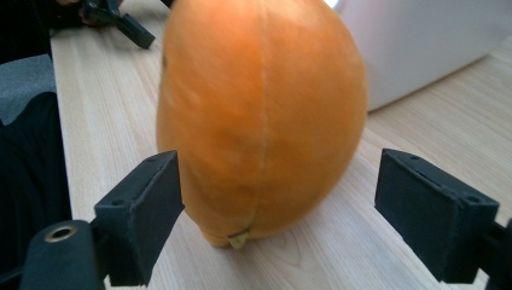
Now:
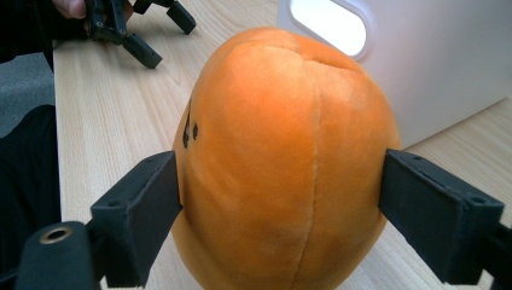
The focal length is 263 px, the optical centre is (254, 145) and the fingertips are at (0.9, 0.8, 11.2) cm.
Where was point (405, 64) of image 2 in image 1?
[379, 13]
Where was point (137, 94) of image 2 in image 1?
[132, 72]
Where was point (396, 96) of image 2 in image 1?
[372, 49]
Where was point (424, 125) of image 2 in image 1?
[405, 78]
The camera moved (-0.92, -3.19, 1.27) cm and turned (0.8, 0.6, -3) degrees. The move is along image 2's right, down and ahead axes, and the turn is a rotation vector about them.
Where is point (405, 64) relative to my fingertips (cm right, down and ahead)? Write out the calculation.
Same point in image 1: (379, 13)
Lens distortion: small
With the camera's turn undone = (379, 13) rotated by (-0.8, -0.6, 3) degrees = (381, 25)
Parallax in y = 25 - 64 = -39 px
Pixels from centre = 25 - 145 = -120 px
Depth = (focal length × move down - pixels from centre × move ahead) / parallax = (263 × (-3.19) - (-120) × 1.27) / (-39) = (-838.97 - (-152.4)) / (-39) = -686.57 / (-39) = 17.6 cm
Right of the camera = (x - centre x) × depth / focal length = (405 - 254) × 17.6 / 263 = 10.1 cm
Down from the camera = (y - centre y) × depth / focal length = (64 - 145) × 17.6 / 263 = -5.4 cm
Offset = (right, down, depth) - fingertips = (10.1, -5.4, 17.6) - (0.9, 0.8, 11.2) = (9.2, -6.2, 6.4) cm
If I closed now, would that point be between the fingertips? no
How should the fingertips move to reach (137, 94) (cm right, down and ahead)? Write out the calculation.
Same point in image 1: (132, 72)
Lens distortion: small
With the camera's turn undone = (132, 72) rotated by (-0.8, -0.6, 3) degrees = (133, 69)
Parallax in y = 69 - 94 = -25 px
Pixels from centre = 69 - 145 = -76 px
Depth = (focal length × move down - pixels from centre × move ahead) / parallax = (263 × (-3.19) - (-76) × 1.27) / (-25) = (-838.97 - (-96.52)) / (-25) = -742.45 / (-25) = 29.7 cm
Right of the camera ≈ -13.4 cm
Down from the camera ≈ -5.8 cm
Offset = (right, down, depth) - fingertips = (-13.4, -5.8, 29.7) - (0.9, 0.8, 11.2) = (-14.3, -6.6, 18.5) cm
If I closed now, would that point be between the fingertips? no
